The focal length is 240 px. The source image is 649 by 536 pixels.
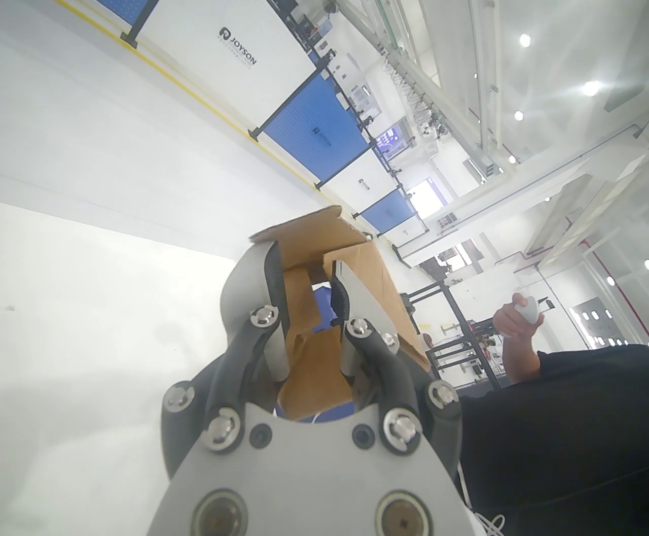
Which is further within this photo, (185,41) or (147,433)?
(185,41)

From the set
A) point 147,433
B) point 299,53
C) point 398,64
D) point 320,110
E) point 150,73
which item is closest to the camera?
point 147,433

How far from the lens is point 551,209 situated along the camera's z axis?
16.986 feet

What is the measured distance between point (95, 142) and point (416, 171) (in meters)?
6.653

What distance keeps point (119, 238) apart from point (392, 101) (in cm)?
652.9

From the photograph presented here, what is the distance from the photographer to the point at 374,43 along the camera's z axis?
488.0 centimetres

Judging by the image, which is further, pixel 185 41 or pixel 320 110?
pixel 320 110

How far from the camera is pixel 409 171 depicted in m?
6.368

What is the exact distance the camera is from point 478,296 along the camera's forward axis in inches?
237.50

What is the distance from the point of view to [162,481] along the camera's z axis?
358mm

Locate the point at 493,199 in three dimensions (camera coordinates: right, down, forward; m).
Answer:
(3.825, -1.482, 5.076)

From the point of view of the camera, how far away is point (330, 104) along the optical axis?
117.92 inches

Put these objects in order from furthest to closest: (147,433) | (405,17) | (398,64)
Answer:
(398,64)
(405,17)
(147,433)

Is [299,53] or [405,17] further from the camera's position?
[405,17]

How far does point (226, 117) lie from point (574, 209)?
24.232 feet

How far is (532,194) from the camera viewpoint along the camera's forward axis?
448.3 centimetres

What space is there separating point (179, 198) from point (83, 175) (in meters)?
0.535

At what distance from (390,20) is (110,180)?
6.054m

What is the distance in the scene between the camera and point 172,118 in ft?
6.569

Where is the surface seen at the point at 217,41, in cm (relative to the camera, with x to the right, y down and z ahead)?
(-94.0, -217.9, 219.4)

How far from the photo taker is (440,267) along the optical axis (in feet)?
22.488

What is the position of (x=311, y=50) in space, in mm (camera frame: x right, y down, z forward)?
(-43, -2432, 2602)

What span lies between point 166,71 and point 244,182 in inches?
50.72
